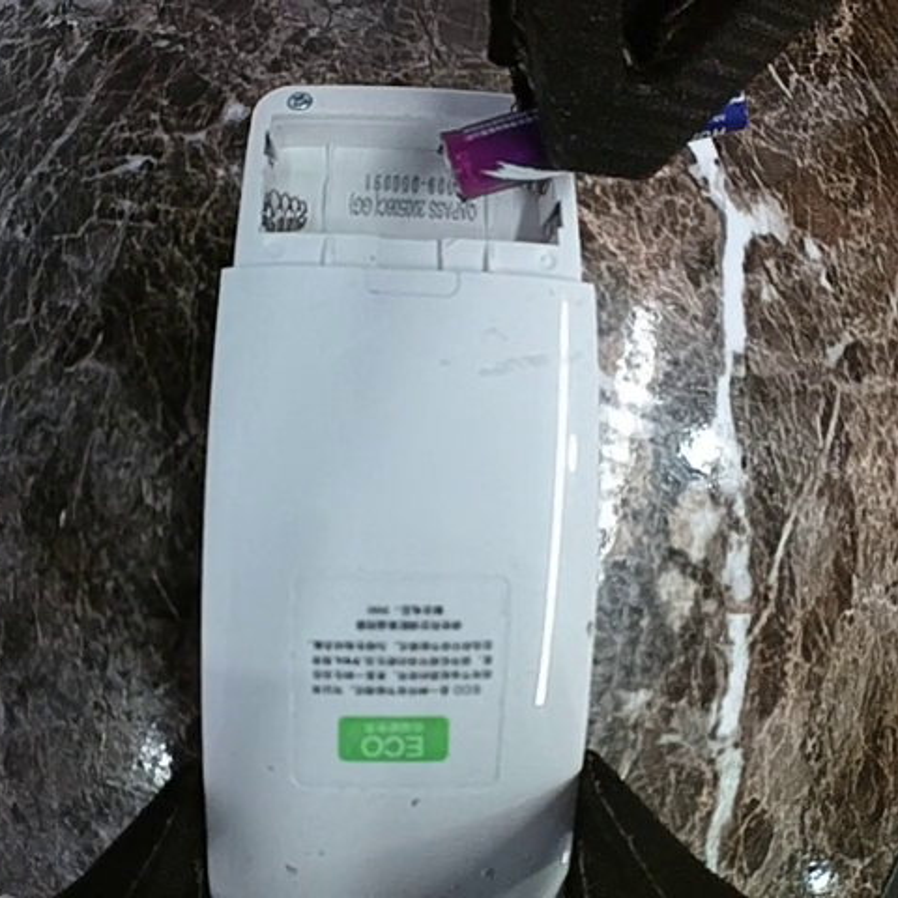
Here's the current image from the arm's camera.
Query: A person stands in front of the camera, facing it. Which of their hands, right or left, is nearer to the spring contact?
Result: right
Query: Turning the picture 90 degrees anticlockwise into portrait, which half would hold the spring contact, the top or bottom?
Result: bottom
